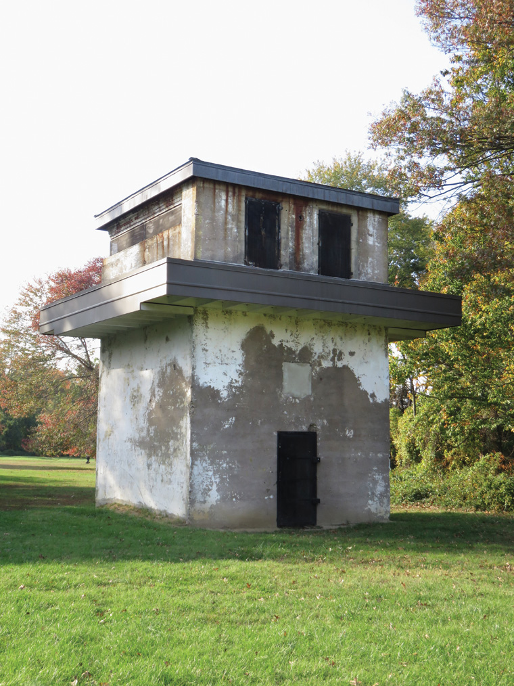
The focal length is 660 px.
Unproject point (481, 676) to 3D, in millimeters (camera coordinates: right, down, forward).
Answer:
(1988, 2944, 5867)

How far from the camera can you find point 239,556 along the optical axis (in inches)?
425

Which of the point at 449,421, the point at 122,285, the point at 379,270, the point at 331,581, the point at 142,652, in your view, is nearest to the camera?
the point at 142,652

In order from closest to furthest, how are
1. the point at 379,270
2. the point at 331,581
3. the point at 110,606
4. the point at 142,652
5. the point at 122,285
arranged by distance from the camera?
the point at 142,652 → the point at 110,606 → the point at 331,581 → the point at 122,285 → the point at 379,270

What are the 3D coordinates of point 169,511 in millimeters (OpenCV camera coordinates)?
(-1909, 3663, 14469)

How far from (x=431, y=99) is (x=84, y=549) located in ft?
40.8

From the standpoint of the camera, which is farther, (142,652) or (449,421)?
(449,421)

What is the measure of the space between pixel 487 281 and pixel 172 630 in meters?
15.4

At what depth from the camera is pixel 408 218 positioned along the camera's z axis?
139 feet

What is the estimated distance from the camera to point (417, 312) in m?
15.7

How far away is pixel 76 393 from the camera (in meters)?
36.0

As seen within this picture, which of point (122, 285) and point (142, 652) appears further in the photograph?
point (122, 285)

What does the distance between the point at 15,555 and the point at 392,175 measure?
11739mm

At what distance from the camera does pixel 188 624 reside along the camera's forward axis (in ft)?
22.5

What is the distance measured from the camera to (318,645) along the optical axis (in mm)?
6398

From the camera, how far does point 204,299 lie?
518 inches

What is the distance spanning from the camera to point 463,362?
19.4m

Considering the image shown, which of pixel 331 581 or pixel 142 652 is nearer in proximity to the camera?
pixel 142 652

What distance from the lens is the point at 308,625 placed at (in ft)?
22.9

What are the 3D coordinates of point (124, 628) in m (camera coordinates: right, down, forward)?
(-1.31, 2.83, 6.57)

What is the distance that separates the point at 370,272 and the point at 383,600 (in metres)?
10.1

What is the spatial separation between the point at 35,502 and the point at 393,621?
13627 mm

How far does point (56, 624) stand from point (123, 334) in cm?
1143
